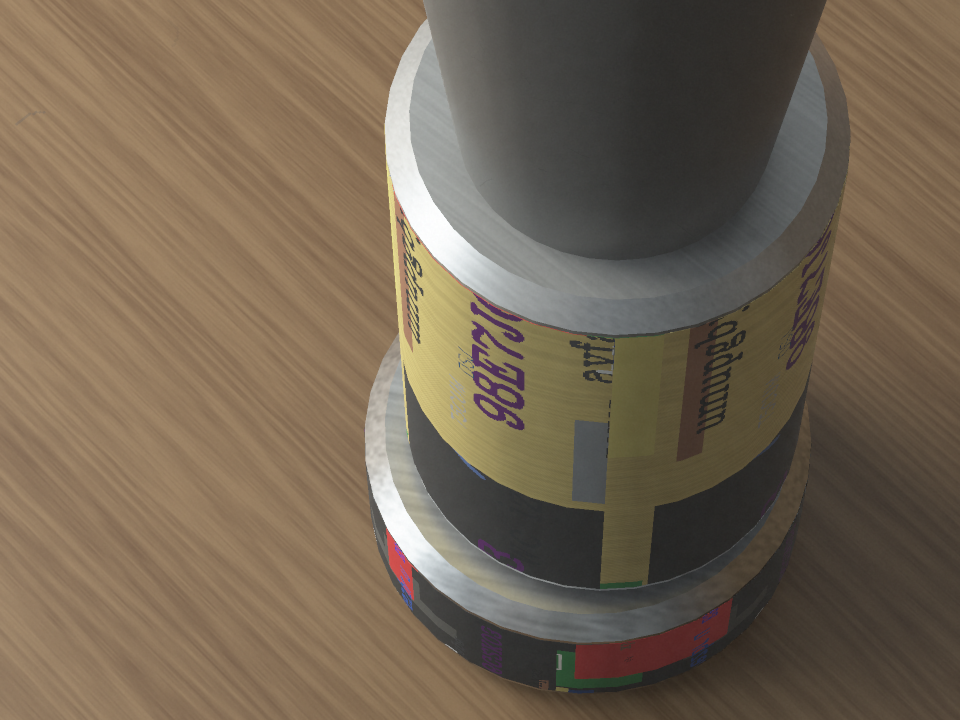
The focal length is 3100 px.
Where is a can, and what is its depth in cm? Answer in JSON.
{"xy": [607, 359], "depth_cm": 48.3}
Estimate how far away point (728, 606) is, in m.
0.58
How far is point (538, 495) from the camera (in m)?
0.53
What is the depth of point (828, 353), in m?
0.63
